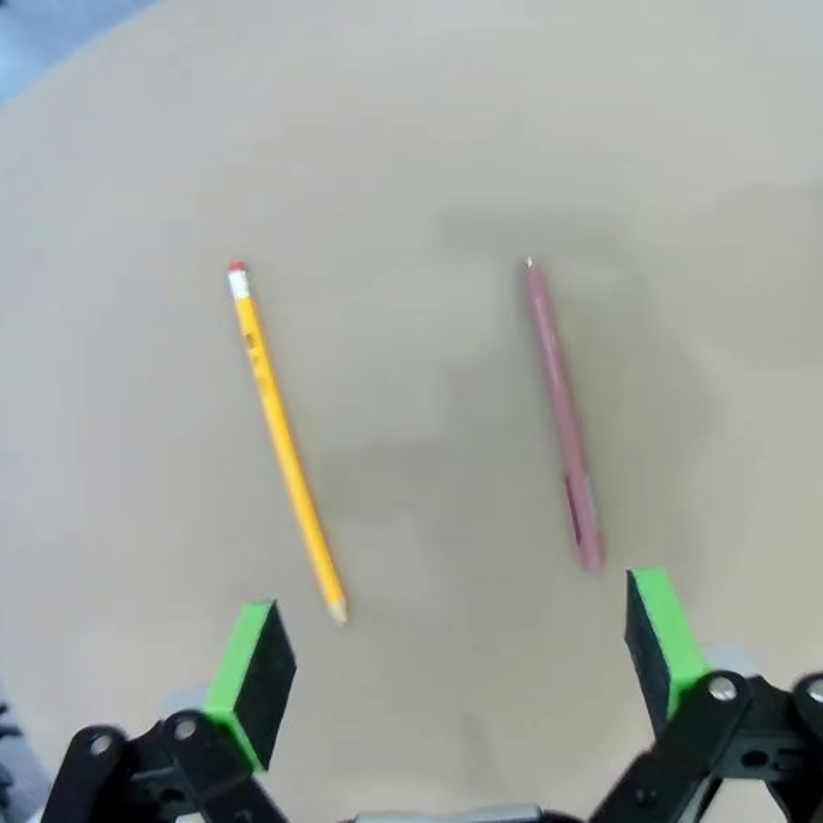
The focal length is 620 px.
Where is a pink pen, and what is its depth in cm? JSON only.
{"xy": [576, 480], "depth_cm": 27.6}
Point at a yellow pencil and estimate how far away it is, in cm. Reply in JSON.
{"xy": [239, 278], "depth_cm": 28.1}
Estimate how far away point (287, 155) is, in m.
0.275
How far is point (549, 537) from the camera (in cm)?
28.5
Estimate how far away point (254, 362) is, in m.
0.285
